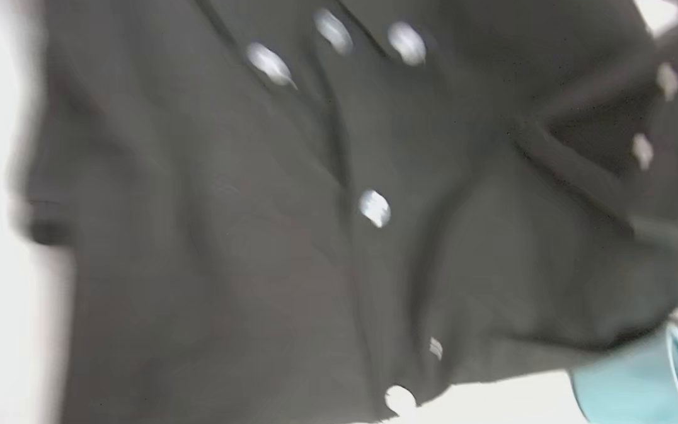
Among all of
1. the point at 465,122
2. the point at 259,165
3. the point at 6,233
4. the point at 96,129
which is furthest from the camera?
the point at 465,122

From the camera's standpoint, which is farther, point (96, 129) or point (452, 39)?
point (452, 39)

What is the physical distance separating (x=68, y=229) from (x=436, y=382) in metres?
0.183

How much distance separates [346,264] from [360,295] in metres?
0.015

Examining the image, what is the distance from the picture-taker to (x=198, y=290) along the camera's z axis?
0.501 ft

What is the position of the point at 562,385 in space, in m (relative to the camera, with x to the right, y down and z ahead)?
(0.187, 0.139, 0.365)

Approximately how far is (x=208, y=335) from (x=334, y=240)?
0.072 meters

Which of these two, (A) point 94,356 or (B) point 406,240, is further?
(B) point 406,240

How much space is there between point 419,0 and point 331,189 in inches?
4.60

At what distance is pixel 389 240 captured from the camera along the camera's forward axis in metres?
0.215

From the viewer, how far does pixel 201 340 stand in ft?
0.486

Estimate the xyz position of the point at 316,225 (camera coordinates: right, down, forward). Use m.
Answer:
(-0.011, 0.007, 0.191)

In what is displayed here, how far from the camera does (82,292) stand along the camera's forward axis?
0.450ft

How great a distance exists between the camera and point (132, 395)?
132mm

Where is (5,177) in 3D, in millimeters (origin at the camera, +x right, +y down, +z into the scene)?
(-116, -11, 138)

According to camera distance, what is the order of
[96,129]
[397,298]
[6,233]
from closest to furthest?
[6,233] → [96,129] → [397,298]

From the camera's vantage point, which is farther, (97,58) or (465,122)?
(465,122)

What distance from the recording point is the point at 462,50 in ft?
0.839

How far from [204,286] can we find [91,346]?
44 mm

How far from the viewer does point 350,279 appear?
0.195m

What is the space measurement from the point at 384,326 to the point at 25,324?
0.149m

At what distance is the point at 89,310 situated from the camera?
0.136 meters

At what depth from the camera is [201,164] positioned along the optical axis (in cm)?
16.4
